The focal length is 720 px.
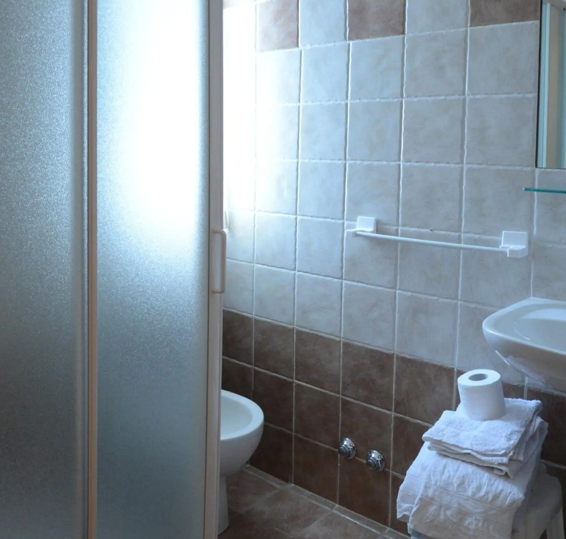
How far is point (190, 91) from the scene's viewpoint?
133 centimetres

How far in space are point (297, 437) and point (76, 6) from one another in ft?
6.03

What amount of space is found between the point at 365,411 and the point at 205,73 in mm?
1395

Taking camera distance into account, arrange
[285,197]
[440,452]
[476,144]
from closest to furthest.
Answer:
[440,452]
[476,144]
[285,197]

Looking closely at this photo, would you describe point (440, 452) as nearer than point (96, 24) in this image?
No

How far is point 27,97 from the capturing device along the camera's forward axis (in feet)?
3.56

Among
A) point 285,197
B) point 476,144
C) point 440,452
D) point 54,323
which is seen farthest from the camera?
point 285,197

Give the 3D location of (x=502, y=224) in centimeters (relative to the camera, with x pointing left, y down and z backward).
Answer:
(-61, -12, -200)

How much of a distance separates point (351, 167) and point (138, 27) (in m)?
1.20

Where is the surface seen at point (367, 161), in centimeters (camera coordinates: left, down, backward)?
(-27, -34, -228)

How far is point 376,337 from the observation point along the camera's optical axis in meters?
2.33

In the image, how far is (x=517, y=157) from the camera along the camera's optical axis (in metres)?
1.96

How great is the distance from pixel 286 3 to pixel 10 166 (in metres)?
1.64

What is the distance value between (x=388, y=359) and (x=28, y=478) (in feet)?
4.53

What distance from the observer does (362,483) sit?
2.43 metres

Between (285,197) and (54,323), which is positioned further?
(285,197)

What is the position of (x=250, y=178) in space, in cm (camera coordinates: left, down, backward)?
(12, -33, -267)

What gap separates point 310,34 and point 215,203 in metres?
1.22

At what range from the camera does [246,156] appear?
8.75 ft

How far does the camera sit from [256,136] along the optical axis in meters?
2.62

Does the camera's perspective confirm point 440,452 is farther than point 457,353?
No

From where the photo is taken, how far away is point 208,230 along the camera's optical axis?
1403 mm

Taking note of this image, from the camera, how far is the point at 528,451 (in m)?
1.74
